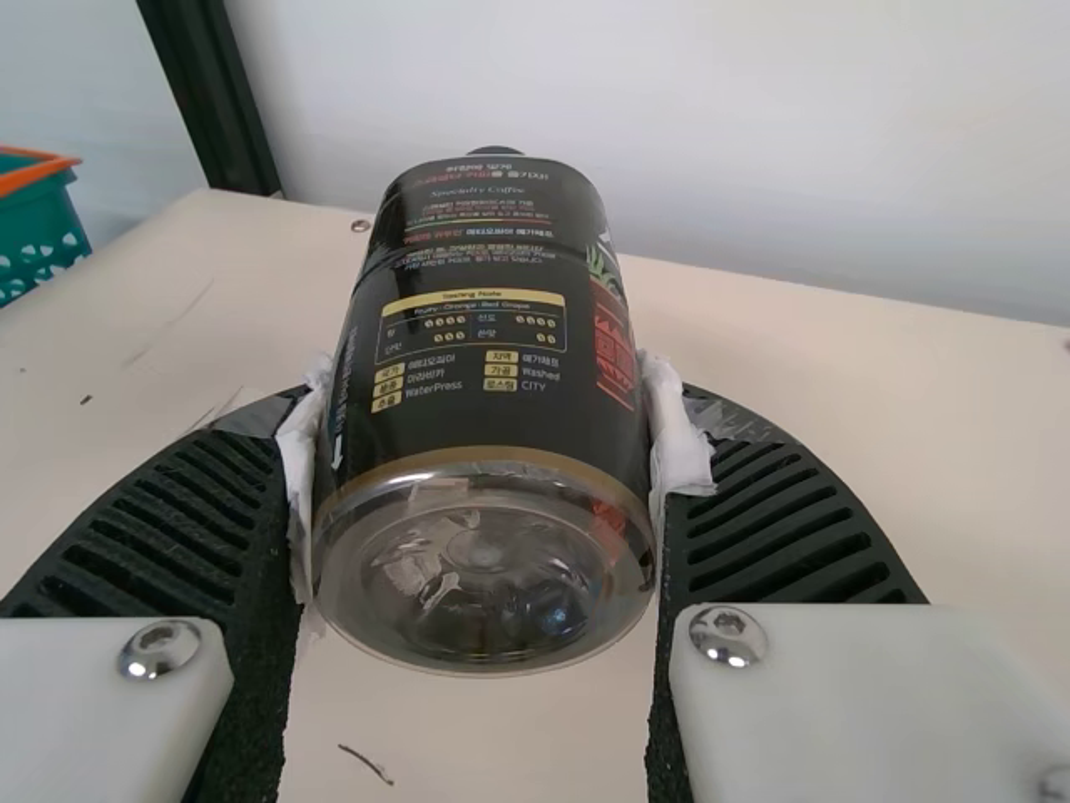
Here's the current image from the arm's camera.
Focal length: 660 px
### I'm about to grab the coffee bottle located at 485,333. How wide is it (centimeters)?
5.3 cm

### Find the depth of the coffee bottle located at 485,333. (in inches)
Depth: 4.0 in.

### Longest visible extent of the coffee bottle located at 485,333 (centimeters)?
Roughly 10.1 cm at its longest.

